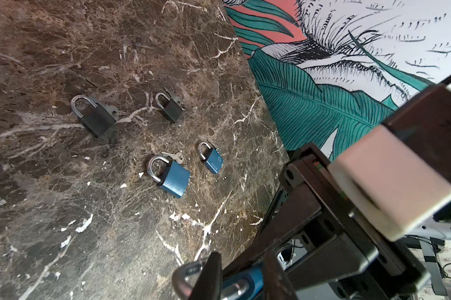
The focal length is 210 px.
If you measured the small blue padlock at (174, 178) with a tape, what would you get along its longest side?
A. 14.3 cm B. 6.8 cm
B. 6.8 cm
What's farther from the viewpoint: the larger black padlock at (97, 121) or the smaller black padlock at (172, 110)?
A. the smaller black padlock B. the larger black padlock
A. the smaller black padlock
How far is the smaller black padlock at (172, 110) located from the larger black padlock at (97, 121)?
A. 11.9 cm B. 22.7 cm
A. 11.9 cm
